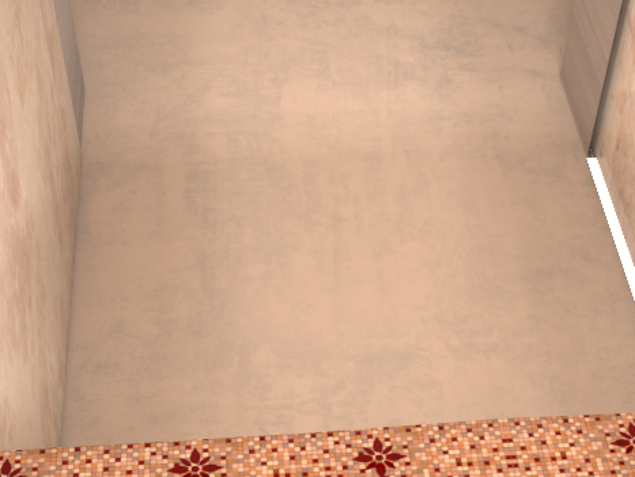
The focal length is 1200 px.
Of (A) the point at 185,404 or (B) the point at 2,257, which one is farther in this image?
(A) the point at 185,404

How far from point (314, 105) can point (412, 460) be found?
6506 millimetres

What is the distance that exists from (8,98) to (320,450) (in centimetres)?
361

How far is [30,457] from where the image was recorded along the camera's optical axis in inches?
144

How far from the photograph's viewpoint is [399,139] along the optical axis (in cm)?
962

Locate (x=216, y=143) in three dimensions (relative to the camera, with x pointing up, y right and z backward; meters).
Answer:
(0.72, -0.77, -9.55)

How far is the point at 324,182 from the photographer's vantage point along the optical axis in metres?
9.22

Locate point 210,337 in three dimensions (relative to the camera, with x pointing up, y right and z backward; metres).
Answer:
(-0.67, -0.72, -8.05)

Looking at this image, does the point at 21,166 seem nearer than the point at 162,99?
Yes

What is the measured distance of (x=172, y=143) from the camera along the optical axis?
954cm

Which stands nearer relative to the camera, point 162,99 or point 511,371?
point 511,371

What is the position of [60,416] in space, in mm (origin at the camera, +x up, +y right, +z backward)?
(-1107, -1594, -7459)

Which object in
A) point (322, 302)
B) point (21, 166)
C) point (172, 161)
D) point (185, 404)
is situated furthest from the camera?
point (172, 161)

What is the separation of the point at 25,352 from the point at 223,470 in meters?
3.11

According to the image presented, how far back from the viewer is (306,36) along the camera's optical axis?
10.6 metres

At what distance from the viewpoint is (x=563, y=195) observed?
9.16 m

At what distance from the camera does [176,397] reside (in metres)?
7.67

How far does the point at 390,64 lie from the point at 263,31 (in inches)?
45.8

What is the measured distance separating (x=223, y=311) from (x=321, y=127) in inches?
84.2

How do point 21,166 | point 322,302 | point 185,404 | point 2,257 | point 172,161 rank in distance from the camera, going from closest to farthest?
1. point 2,257
2. point 21,166
3. point 185,404
4. point 322,302
5. point 172,161

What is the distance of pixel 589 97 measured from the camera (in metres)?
9.38

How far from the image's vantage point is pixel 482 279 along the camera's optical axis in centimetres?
849

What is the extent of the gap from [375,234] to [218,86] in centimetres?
213
